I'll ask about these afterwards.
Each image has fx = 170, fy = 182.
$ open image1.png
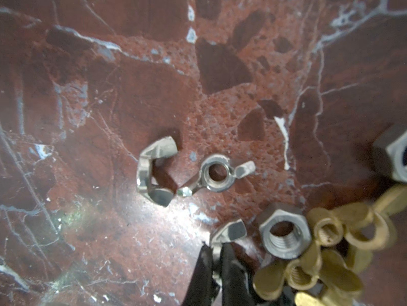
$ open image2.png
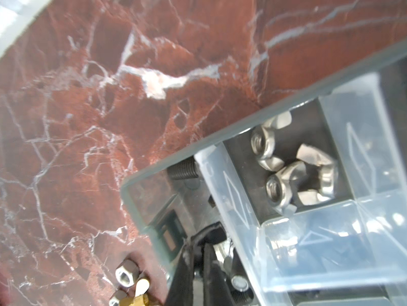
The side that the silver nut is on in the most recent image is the left.
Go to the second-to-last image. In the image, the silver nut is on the right.
